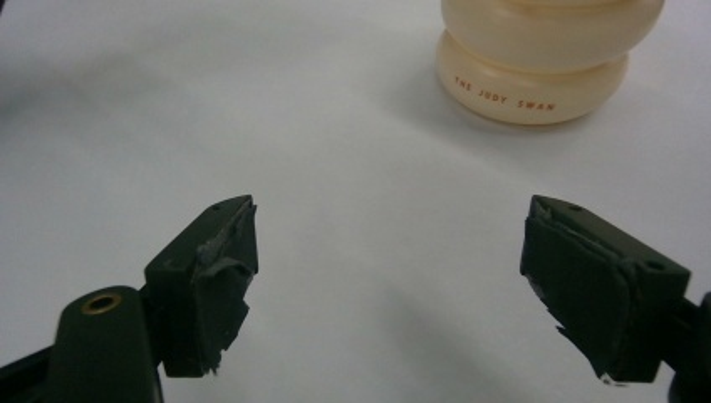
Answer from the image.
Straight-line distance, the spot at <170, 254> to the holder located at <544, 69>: 17.6 centimetres.
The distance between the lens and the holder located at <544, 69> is 17.1 centimetres.
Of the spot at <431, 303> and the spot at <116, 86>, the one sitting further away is the spot at <116, 86>.
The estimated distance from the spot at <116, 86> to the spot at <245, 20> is 11.8 centimetres.
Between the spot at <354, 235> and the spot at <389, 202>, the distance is 2.6 centimetres.
